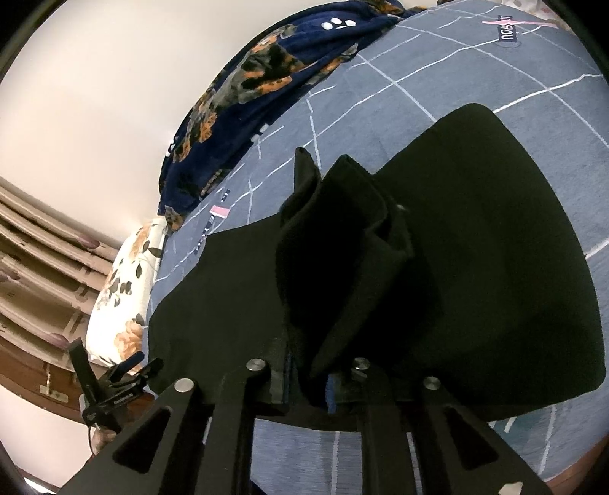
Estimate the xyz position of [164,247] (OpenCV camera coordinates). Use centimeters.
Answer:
(-50.1, -4.2, 73.9)

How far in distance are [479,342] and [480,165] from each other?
0.304 feet

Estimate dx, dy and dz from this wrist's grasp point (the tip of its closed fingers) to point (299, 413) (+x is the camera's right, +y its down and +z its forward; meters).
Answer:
(-0.004, 0.067, 0.004)

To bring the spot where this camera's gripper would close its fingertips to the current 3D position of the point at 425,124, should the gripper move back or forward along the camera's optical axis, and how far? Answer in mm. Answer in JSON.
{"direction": "forward", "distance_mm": 26}

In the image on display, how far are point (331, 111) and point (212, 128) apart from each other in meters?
0.276

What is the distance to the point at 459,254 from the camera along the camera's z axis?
0.101 meters

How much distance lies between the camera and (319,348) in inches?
3.54

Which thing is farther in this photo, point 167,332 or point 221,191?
point 221,191

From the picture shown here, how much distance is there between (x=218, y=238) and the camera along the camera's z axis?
0.304m

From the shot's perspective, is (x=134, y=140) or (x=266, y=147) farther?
(x=134, y=140)

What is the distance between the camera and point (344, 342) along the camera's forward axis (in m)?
0.087

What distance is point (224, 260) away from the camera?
0.893 feet

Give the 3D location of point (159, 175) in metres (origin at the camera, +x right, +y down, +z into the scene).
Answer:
(-0.521, -0.304, 0.693)

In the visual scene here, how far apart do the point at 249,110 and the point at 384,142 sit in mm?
315

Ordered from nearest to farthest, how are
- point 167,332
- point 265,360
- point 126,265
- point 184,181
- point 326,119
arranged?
point 265,360
point 326,119
point 167,332
point 184,181
point 126,265

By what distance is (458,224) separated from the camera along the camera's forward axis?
0.104m

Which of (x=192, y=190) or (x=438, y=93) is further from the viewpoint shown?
(x=192, y=190)

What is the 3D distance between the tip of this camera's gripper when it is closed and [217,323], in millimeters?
150

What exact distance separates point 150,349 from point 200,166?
41.7cm

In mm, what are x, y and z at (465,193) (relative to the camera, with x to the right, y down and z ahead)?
(89, -36, 103)

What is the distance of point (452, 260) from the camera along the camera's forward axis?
103 millimetres

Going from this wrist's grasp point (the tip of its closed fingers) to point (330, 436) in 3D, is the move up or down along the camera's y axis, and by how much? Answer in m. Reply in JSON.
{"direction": "down", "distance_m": 0.071}

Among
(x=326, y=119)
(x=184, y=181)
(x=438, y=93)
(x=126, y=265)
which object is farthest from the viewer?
(x=126, y=265)

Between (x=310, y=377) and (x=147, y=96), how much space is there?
2.530 feet

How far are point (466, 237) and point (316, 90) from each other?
367 millimetres

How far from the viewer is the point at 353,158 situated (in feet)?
0.667

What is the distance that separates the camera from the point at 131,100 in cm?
43.0
